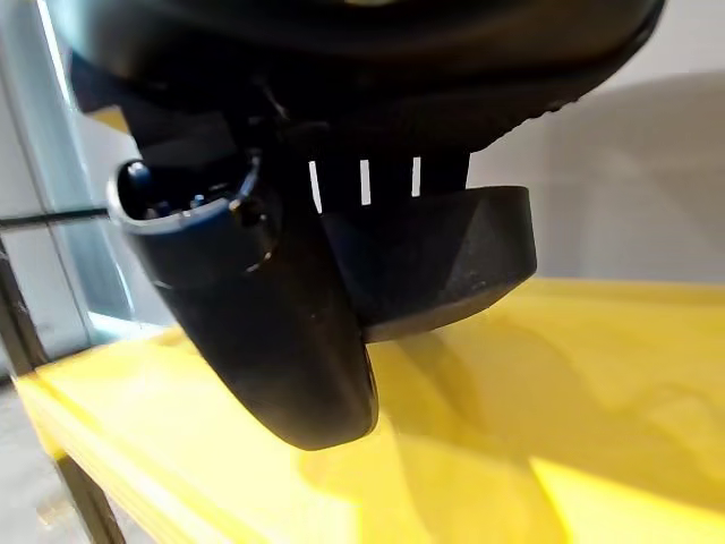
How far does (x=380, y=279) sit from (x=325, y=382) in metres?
0.027

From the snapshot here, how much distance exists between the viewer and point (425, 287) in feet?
0.282

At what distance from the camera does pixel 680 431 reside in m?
0.158

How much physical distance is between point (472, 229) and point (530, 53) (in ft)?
0.149

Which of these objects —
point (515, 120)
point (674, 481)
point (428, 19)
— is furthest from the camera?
point (674, 481)

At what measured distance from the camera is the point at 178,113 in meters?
0.054

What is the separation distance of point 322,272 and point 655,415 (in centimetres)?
19.6

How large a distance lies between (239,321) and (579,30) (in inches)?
2.64

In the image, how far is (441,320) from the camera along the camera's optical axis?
0.296ft

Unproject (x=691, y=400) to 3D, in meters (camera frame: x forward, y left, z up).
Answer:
(0.175, -0.169, -0.062)

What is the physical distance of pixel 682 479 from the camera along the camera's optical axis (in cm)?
13.3

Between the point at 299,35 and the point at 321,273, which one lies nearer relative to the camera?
the point at 299,35

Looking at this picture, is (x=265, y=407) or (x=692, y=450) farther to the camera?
(x=692, y=450)

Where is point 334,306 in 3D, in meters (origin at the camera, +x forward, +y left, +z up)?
(0.071, 0.005, -0.005)

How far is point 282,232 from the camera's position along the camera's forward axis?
2.35 inches

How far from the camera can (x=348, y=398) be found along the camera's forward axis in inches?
3.12

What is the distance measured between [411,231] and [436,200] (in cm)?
1.2

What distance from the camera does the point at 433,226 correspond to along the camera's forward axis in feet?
0.292

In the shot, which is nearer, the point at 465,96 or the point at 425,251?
the point at 465,96

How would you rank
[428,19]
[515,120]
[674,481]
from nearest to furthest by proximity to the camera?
1. [428,19]
2. [515,120]
3. [674,481]

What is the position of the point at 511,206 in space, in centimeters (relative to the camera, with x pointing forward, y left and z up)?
(9.6, -4.2, 2.0)

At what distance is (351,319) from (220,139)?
0.042 m

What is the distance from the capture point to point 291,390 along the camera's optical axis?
2.82 inches
